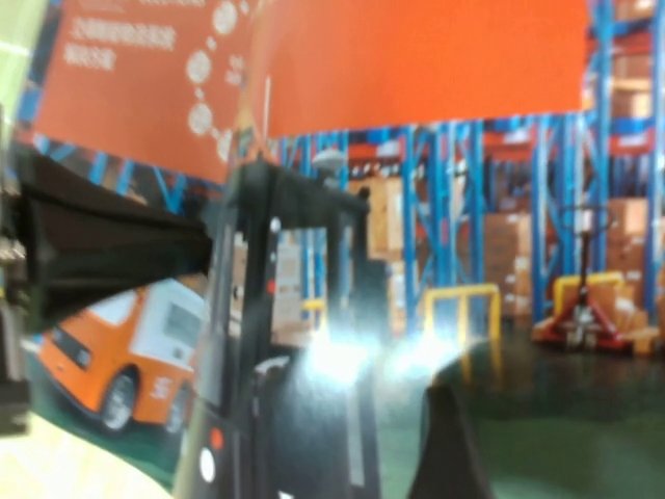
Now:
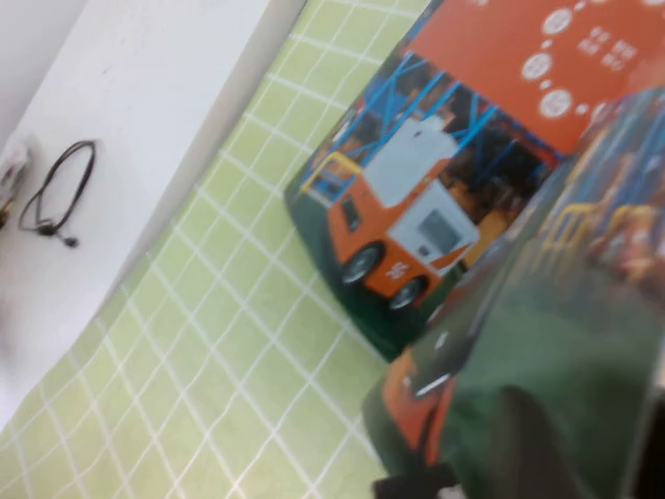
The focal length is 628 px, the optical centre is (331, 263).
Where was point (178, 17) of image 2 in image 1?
out of view
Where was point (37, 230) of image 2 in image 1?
out of view
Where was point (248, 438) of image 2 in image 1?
out of view
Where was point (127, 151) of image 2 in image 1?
out of view
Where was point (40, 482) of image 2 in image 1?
out of view
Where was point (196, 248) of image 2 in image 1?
out of view
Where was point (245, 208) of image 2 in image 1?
out of view
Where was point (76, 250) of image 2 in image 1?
out of view
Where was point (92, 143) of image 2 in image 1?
out of view
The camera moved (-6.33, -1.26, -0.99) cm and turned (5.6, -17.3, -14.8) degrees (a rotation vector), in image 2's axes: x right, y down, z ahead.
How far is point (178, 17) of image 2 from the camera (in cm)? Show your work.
Match in image 1: out of view, so can't triangulate
Estimated depth ~ 73.6 cm
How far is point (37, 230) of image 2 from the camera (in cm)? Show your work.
Match in image 1: out of view, so can't triangulate
Estimated depth ~ 80.9 cm
